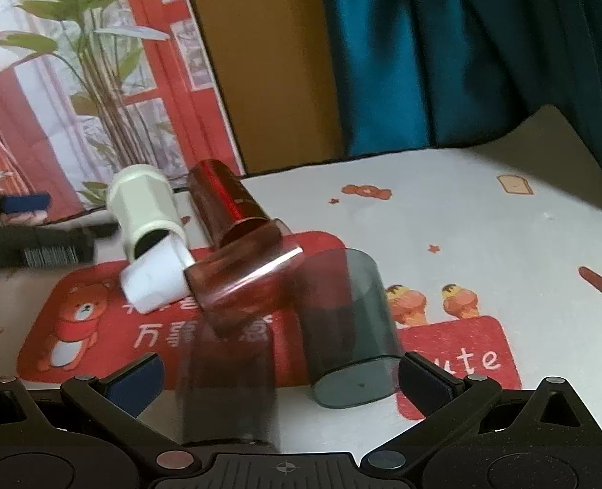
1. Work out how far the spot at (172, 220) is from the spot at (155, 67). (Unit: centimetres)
Roughly 41.7 cm.
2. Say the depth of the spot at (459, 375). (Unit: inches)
Roughly 8.9 in from the viewpoint.
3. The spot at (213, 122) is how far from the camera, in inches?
I'd say 26.7 in.
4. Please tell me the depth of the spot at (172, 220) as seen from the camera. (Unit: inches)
Roughly 13.8 in from the viewpoint.
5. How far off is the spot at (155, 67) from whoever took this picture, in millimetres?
That's 584 mm.
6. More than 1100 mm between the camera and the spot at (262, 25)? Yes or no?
no
